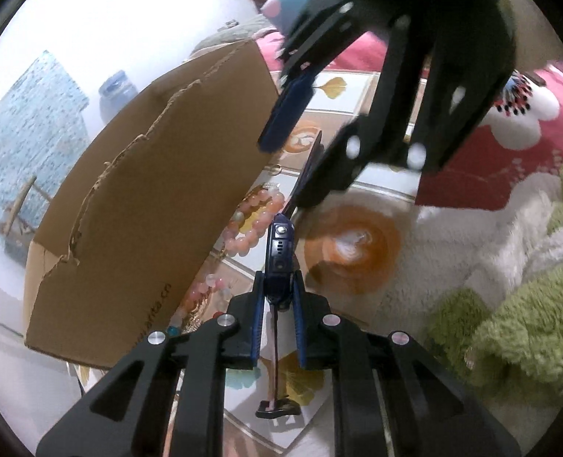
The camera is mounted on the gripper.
Question: From where this photo was taken, how far away is pixel (x=405, y=277)? A rough figure will do.
Answer: 12 cm.

Question: Which has the lower depth value, the thin strap at (x=276, y=360) or pixel (x=318, y=140)?
Answer: The thin strap at (x=276, y=360).

Question: If I drew a straight line from the watch at (x=279, y=259) to the thin strap at (x=276, y=360), how long would it be? A rough figure will do.
Answer: 6 cm.

Question: For pixel (x=253, y=238) and the watch at (x=279, y=259), which is farther from the camera?
Answer: Pixel (x=253, y=238).

